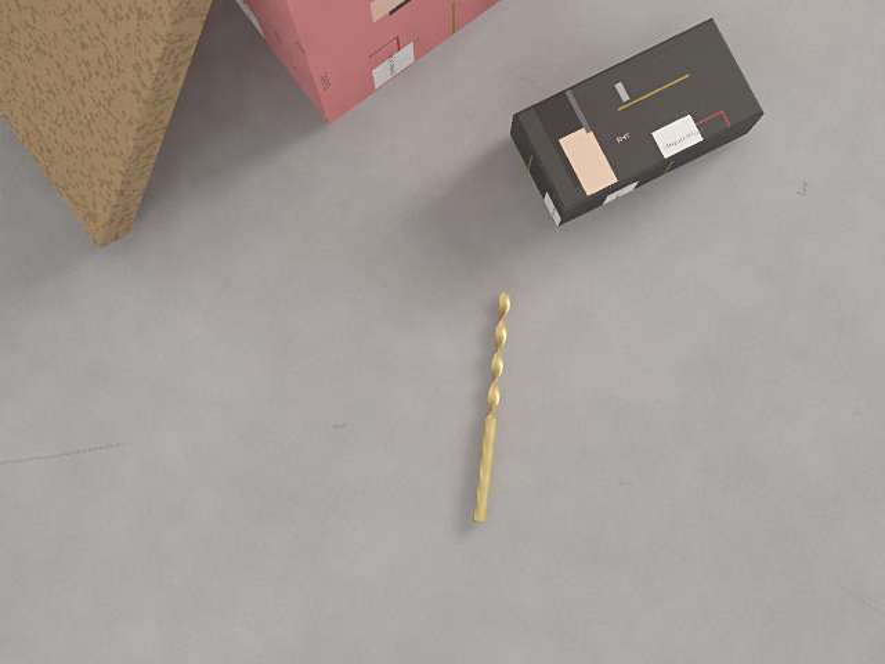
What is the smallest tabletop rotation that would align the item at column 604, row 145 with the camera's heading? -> 67°.
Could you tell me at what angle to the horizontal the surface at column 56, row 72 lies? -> 62°.
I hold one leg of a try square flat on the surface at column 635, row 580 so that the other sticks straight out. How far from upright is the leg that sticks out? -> 0°.
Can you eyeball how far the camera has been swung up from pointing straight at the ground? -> 7°.
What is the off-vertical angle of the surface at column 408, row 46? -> 0°.
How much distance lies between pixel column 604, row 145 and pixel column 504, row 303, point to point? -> 0.047 m.
